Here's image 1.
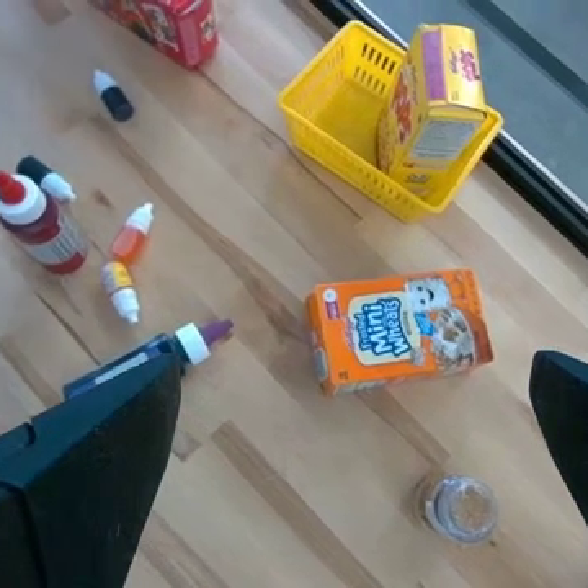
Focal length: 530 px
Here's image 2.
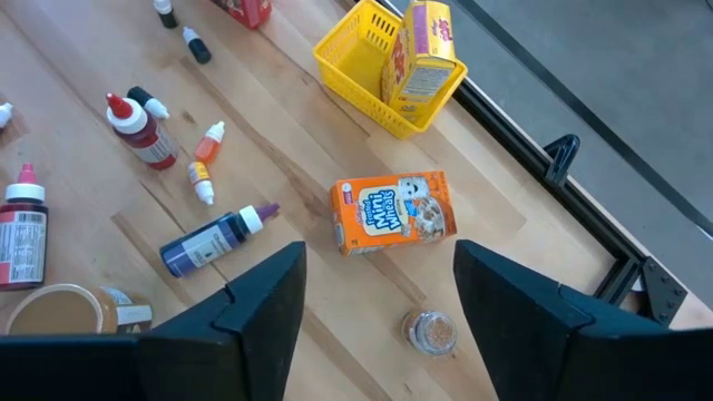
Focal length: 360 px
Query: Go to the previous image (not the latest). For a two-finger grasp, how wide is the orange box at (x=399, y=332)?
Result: about 2.9 in
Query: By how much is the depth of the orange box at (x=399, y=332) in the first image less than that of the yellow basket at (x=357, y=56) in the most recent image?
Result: 3.5 in
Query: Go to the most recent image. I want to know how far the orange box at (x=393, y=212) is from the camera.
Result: about 14.8 in
